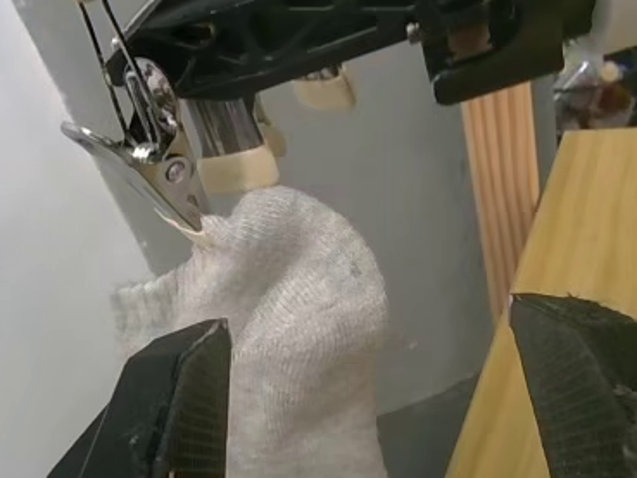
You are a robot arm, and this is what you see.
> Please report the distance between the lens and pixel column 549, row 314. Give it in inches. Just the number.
3.6
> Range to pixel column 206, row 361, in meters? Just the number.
0.087
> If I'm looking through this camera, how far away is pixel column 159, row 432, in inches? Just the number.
2.7
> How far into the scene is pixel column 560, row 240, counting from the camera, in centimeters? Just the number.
44.6
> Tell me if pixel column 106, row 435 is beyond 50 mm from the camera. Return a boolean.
true
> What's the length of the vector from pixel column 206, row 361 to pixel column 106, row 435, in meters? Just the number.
0.019
